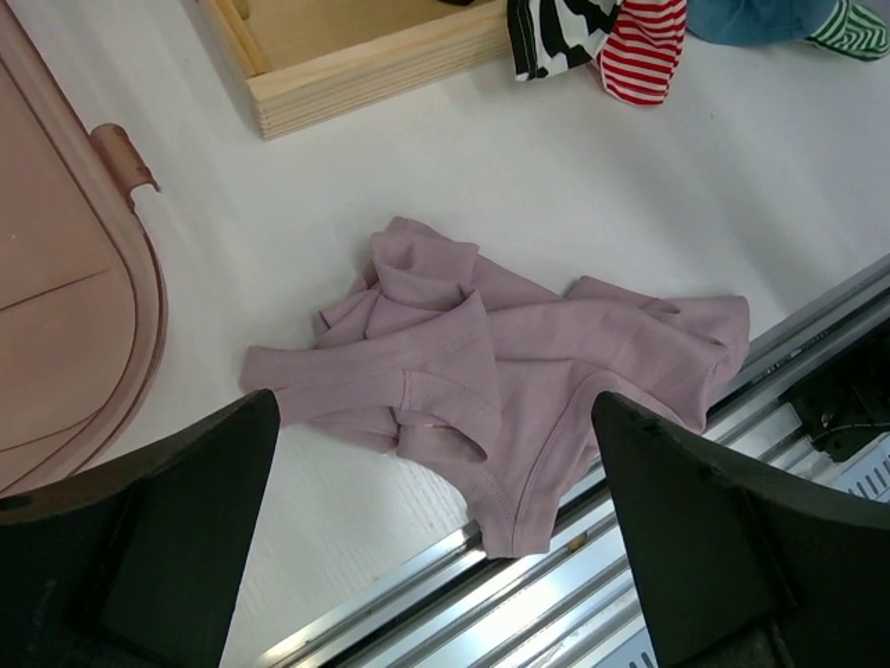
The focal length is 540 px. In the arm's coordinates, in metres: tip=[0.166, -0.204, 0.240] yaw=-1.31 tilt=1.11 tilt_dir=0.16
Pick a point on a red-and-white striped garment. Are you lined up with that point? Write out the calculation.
Red-and-white striped garment: pixel (637, 59)
Spot straight below the gripper: (374, 441)
Error right in the image ≈ 0.197 m
Error up in the image ≈ 0.307 m
Image right, in the arm's axes = (cos(yaw), sin(yaw)) = (cos(-1.31), sin(-1.31)) = (0.258, -0.966)
Image up, in the arm's axes = (-sin(yaw), cos(yaw)) = (0.966, 0.258)
Move = error right × image right + error up × image up = 0.197 × (0.258, -0.966) + 0.307 × (0.966, 0.258) = (0.347, -0.111) m
New position = tip + move = (0.166, -0.204) + (0.347, -0.111) = (0.513, -0.315) m
Distance to move = √(0.347² + (-0.111)²) = 0.364 m
Lined up (within 0.02 m)? 0.364 ≥ 0.02, so no
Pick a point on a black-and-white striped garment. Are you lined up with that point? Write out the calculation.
Black-and-white striped garment: pixel (558, 35)
Spot straight below the gripper: (374, 441)
Error right in the image ≈ 0.120 m
Error up in the image ≈ 0.298 m
Image right, in the arm's axes = (cos(yaw), sin(yaw)) = (cos(-1.31), sin(-1.31)) = (0.258, -0.966)
Image up, in the arm's axes = (-sin(yaw), cos(yaw)) = (0.966, 0.258)
Move = error right × image right + error up × image up = 0.120 × (0.258, -0.966) + 0.298 × (0.966, 0.258) = (0.319, -0.039) m
New position = tip + move = (0.166, -0.204) + (0.319, -0.039) = (0.485, -0.243) m
Distance to move = √(0.319² + (-0.039)²) = 0.321 m
Lined up (within 0.02 m)? 0.321 ≥ 0.02, so no
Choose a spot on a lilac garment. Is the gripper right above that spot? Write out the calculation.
Lilac garment: pixel (455, 365)
Spot straight below the gripper: (374, 441)
Error right in the image ≈ 0.047 m
Error up in the image ≈ 0.047 m
Image right, in the arm's axes = (cos(yaw), sin(yaw)) = (cos(-1.31), sin(-1.31)) = (0.258, -0.966)
Image up, in the arm's axes = (-sin(yaw), cos(yaw)) = (0.966, 0.258)
Move = error right × image right + error up × image up = 0.047 × (0.258, -0.966) + 0.047 × (0.966, 0.258) = (0.058, -0.033) m
New position = tip + move = (0.166, -0.204) + (0.058, -0.033) = (0.224, -0.237) m
Distance to move = √(0.058² + (-0.033)²) = 0.067 m
Lined up (within 0.02 m)? 0.067 ≥ 0.02, so no
